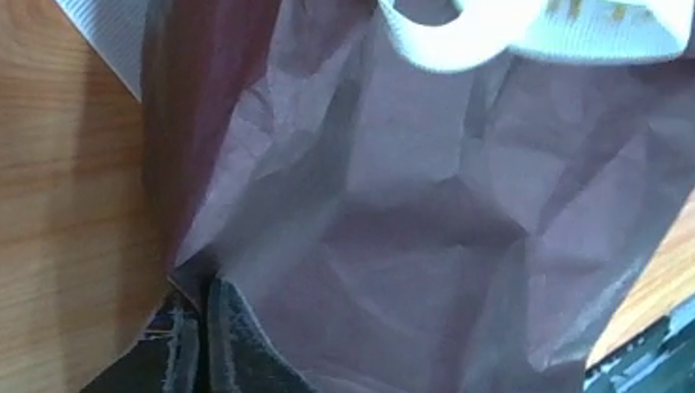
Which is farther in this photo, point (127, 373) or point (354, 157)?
point (354, 157)

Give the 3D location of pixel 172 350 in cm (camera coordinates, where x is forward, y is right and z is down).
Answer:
(10.3, -2.3, 2.0)

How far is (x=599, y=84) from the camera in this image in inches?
8.12

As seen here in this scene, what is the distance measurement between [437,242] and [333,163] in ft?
0.121

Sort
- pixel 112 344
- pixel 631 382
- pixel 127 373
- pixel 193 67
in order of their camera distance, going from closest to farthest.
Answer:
pixel 127 373 < pixel 193 67 < pixel 112 344 < pixel 631 382

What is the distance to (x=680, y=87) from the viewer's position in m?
0.212

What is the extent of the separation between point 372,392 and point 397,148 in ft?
0.176

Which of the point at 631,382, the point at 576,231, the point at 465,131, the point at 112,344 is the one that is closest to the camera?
the point at 112,344

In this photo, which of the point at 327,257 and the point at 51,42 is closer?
the point at 51,42

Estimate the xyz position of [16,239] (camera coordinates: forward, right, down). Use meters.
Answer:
(0.144, -0.062, 0.008)

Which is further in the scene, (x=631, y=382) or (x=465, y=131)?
(x=631, y=382)

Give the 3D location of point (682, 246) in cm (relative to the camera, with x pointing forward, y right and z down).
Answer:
(39.7, 14.8, 2.3)

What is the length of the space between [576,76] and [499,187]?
32mm

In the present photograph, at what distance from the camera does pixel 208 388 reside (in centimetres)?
9.7

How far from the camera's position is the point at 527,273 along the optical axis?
0.208 meters

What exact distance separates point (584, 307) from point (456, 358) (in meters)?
0.043

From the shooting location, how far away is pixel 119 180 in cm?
16.0

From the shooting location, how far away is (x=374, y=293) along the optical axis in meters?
0.183

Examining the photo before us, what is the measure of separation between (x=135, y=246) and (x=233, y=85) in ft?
0.169

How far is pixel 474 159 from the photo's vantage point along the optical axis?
19.6 centimetres

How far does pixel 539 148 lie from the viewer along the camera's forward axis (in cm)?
20.5

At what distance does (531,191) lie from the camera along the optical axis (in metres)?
0.205

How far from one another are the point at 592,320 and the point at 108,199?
0.131 metres
